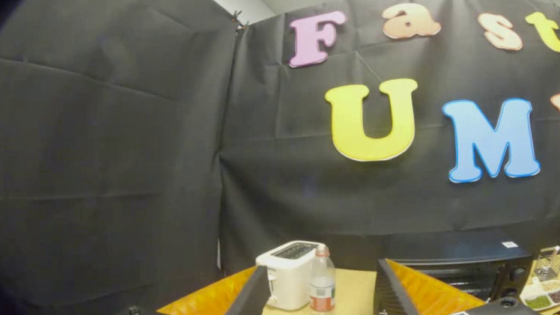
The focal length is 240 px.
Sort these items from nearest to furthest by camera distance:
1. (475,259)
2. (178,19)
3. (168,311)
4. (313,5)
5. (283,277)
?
(168,311), (475,259), (283,277), (178,19), (313,5)

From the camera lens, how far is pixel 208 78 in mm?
1102

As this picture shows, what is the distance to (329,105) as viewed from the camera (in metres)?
0.92

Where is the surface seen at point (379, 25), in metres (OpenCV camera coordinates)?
(0.433, -0.697, 0.877)

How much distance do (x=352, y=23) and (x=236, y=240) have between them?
129.1 centimetres

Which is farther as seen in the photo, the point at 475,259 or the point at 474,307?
the point at 475,259

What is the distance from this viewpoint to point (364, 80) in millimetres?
872

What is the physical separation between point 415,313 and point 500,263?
465 millimetres

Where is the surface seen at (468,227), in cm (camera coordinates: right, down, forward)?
(62.4, 27.5, 59.1)

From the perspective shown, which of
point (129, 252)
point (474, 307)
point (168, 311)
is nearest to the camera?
point (474, 307)

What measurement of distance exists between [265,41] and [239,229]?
1118 millimetres

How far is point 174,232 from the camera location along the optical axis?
2.731 ft

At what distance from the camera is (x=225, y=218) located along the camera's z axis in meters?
1.05

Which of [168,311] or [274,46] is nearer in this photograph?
[168,311]

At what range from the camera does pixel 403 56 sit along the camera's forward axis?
2.628 ft

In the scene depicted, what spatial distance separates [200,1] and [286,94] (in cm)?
89.3

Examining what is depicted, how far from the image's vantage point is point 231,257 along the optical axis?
1.04 m

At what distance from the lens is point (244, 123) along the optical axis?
1105 millimetres

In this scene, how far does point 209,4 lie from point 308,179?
1.31 meters

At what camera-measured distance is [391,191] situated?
0.76 metres

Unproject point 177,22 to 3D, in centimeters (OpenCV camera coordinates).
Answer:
(-54.9, -76.9, 95.8)

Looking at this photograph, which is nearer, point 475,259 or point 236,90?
point 475,259

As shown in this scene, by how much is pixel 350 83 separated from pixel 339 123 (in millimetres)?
207
